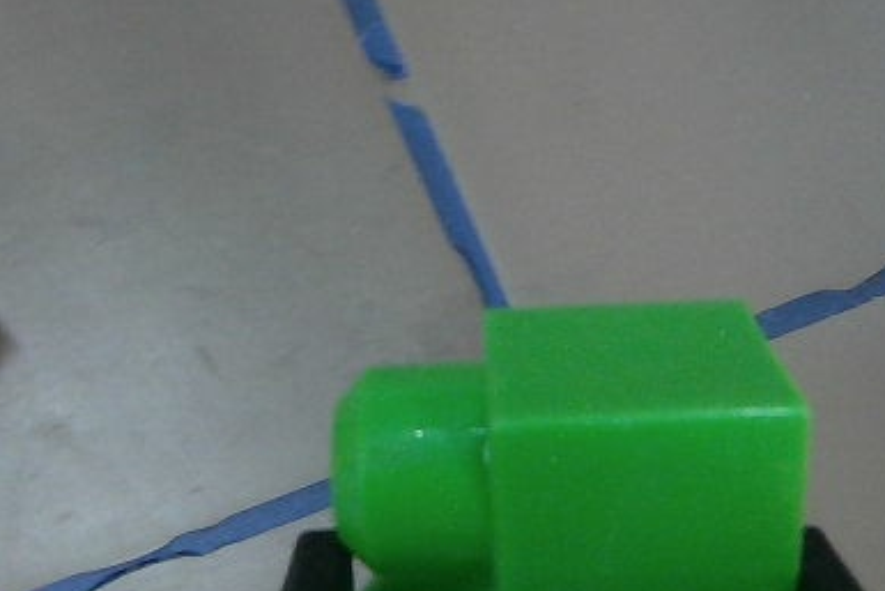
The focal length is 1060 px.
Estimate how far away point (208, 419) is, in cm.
35.2
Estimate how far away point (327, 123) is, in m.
0.33
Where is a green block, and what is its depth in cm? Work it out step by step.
Position in the image: (571, 509)
Endpoints: (339, 526), (801, 526)
Span in pixels = 801 - 339 = 462 px
Actual span ≈ 5.8 cm
Depth = focal length · actual span / span in pixels = 1060 · 5.8 / 462 = 13.3 cm
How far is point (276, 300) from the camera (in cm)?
34.5
